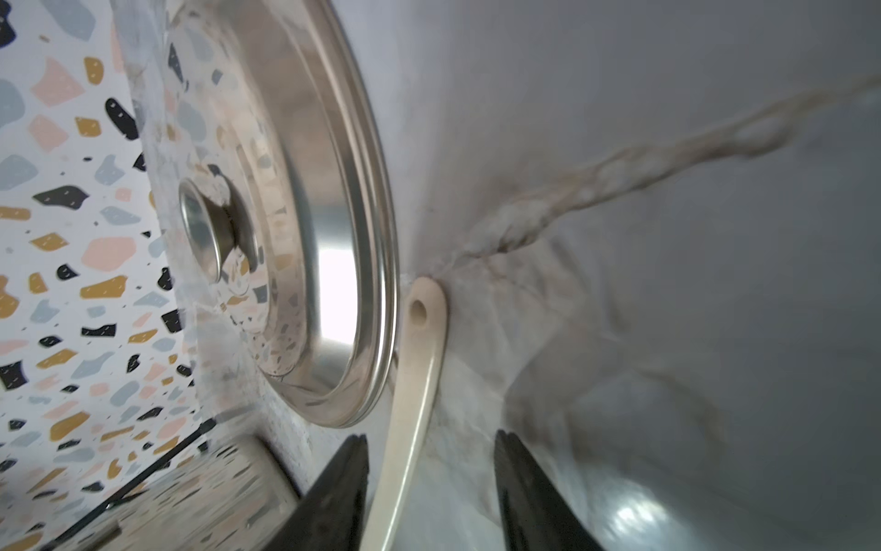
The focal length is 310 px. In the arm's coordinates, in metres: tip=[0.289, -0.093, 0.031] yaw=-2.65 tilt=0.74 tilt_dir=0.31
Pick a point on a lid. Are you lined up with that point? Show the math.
Lid: at (286, 201)
Spot straight below the gripper: (474, 412)
Error right in the picture ≈ -0.092 m
Error up in the picture ≈ 0.062 m
Picture right, in the arm's axes = (cos(yaw), sin(yaw)) = (cos(-2.65), sin(-2.65)) = (-0.882, -0.472)
Picture up, in the arm's axes = (-sin(yaw), cos(yaw)) = (0.472, -0.882)
Move = error right × picture right + error up × picture up = -0.092 × (-0.882, -0.472) + 0.062 × (0.472, -0.882) = (0.110, -0.011) m
Target = tip + move = (0.289, -0.093) + (0.110, -0.011) = (0.399, -0.104) m
Distance to move = √(0.110² + (-0.011)²) = 0.111 m
Lined up (within 0.02 m)? 0.111 ≥ 0.02, so no
